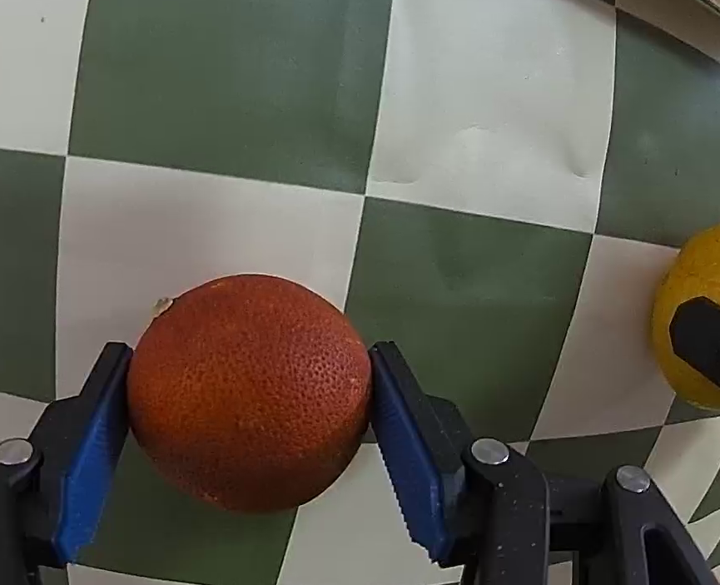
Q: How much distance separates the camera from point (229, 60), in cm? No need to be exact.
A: 11 cm
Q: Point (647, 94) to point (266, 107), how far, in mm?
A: 128 mm
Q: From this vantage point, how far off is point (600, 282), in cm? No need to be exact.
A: 16 cm
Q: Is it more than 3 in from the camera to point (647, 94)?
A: yes
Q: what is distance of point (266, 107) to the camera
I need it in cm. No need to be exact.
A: 12 cm
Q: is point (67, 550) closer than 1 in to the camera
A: no
